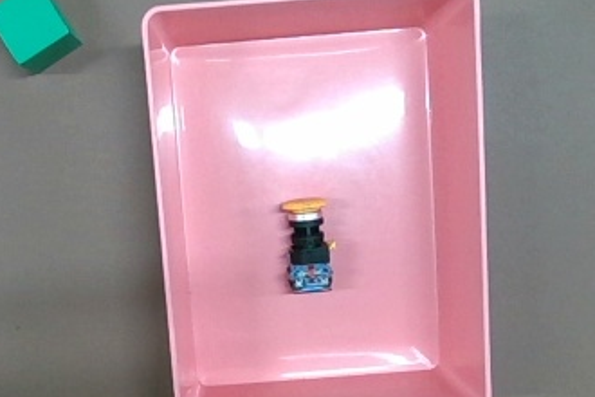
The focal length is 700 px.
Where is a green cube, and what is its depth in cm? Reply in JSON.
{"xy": [29, 22], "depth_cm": 54.2}
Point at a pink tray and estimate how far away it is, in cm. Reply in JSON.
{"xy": [341, 98], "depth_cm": 59.1}
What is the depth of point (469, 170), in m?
0.515
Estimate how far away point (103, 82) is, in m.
0.596
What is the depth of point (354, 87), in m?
0.589
